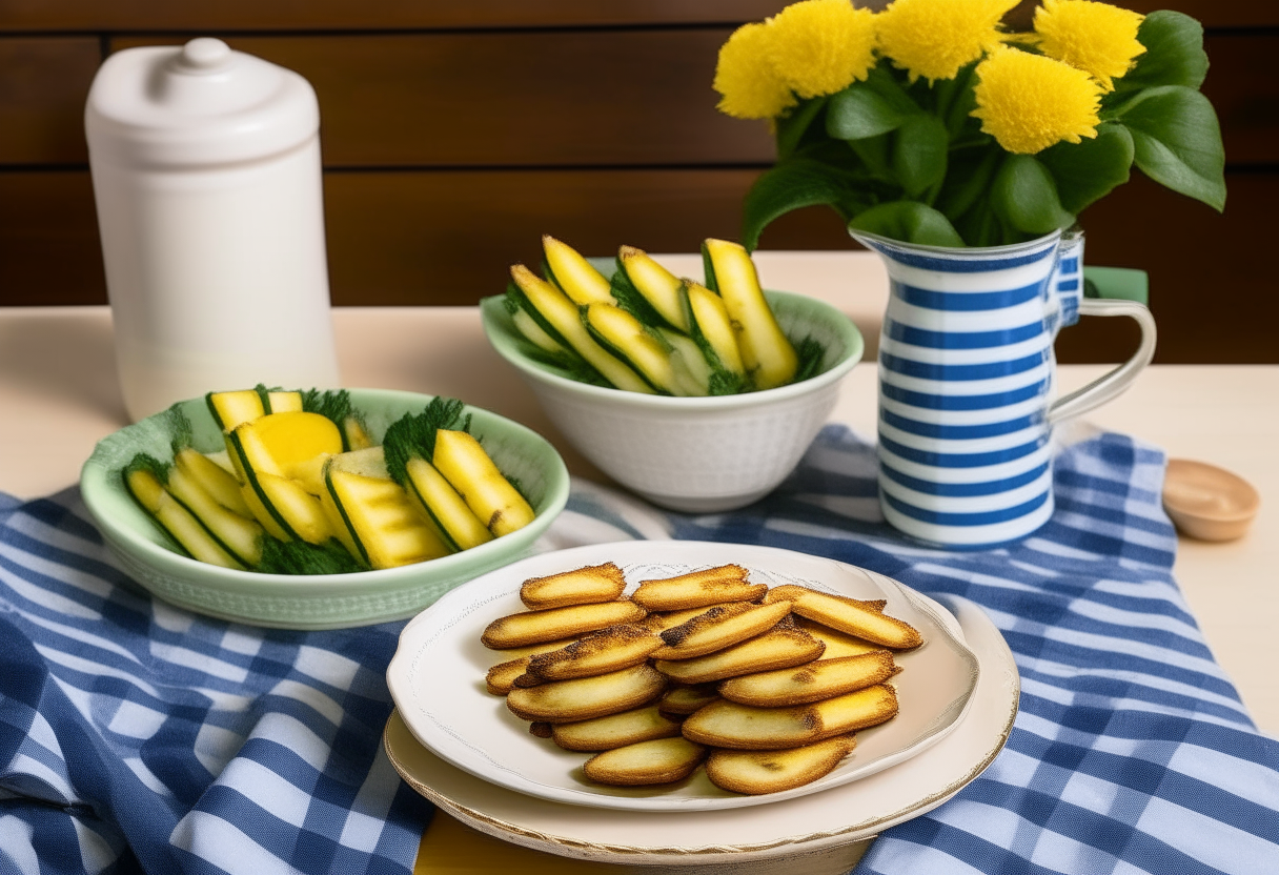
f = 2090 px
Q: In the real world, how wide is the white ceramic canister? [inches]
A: 5.0
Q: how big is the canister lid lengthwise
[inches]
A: 5.2
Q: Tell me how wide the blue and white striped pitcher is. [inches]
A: 6.3
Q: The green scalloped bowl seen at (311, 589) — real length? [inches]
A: 8.9
